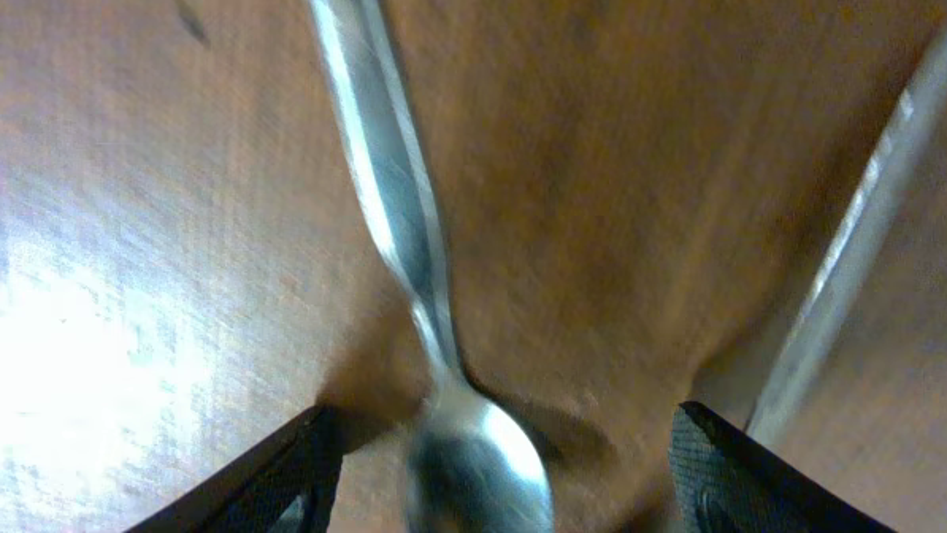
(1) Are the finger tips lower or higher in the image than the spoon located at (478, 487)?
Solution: Higher
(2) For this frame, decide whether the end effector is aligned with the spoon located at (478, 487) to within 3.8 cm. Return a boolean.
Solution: True
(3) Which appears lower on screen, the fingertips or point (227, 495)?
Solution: Point (227, 495)
